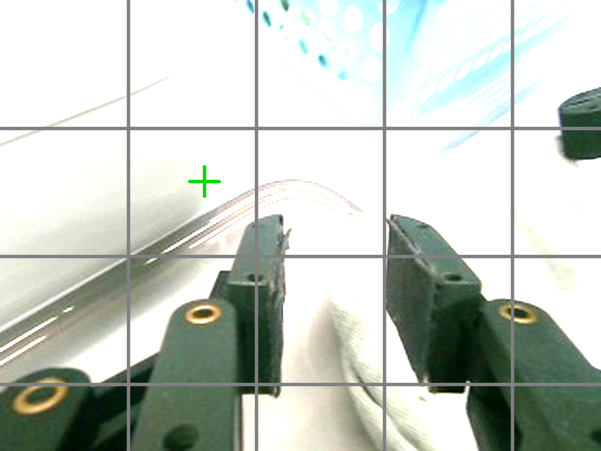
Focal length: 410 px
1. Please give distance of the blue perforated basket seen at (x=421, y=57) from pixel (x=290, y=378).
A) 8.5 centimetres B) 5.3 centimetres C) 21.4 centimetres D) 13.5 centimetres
D)
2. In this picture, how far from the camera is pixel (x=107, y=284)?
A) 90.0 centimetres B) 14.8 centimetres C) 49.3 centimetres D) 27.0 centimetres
B)
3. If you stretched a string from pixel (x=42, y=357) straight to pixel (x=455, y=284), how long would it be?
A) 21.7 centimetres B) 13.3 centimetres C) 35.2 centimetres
B)
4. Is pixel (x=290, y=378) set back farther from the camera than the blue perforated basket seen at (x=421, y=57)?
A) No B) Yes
A)
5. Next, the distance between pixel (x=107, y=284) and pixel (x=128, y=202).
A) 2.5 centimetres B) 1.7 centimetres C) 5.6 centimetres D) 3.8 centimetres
D)
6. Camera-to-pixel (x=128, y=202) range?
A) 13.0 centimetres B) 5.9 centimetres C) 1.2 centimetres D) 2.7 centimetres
A)
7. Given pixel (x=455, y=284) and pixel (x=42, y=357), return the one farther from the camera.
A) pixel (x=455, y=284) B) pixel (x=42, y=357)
B)
